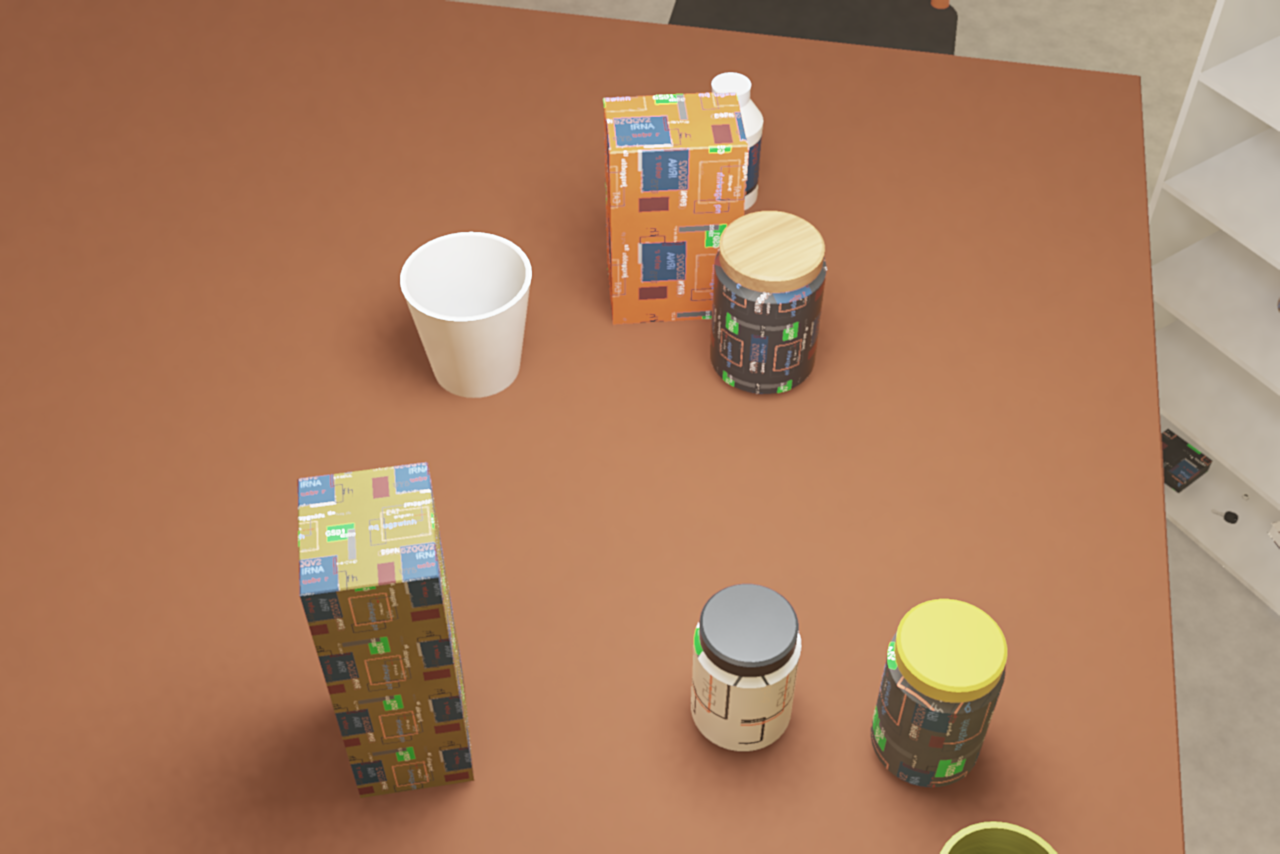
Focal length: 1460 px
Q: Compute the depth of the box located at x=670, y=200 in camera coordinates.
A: 40.5 inches
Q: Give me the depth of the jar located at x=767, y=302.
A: 39.1 inches
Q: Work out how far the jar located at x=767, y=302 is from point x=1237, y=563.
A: 55.2 inches
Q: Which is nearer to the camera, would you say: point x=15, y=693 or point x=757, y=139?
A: Point x=15, y=693
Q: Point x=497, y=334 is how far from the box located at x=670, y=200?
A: 6.1 inches
